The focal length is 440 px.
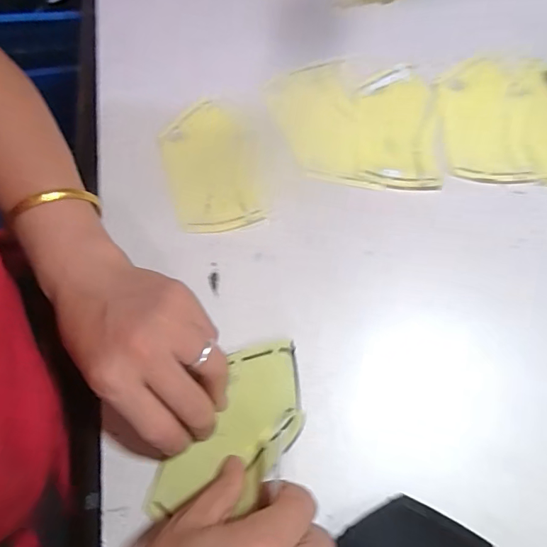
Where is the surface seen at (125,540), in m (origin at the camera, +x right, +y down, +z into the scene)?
(-0.092, 0.166, 0.276)

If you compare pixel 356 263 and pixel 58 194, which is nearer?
pixel 58 194

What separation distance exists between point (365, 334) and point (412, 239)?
9.1 centimetres

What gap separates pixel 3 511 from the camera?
22.0cm

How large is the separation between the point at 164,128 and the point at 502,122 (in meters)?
0.30

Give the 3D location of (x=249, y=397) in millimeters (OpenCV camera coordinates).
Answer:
(-17, 86, 310)

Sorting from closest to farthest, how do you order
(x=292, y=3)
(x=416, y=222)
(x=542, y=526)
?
(x=542, y=526) < (x=416, y=222) < (x=292, y=3)

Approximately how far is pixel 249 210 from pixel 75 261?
143 millimetres

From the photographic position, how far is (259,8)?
52.1 centimetres

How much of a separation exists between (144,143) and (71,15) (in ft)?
2.67

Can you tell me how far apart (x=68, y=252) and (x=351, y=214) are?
21.7cm

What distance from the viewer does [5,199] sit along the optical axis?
0.30m

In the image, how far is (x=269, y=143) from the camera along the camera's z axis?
39.3 cm

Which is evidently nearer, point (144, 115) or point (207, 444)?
point (207, 444)

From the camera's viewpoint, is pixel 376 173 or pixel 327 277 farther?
pixel 376 173

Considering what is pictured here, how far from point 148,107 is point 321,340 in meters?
0.27

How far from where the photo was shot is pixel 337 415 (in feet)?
1.02

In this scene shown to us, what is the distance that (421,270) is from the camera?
1.162ft

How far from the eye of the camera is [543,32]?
48.3 centimetres

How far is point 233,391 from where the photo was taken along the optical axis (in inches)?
12.28

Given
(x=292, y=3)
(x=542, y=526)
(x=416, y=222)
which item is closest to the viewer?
(x=542, y=526)

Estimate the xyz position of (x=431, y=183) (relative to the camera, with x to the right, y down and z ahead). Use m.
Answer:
(0.134, -0.076, 0.377)

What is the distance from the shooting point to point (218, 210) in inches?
14.38
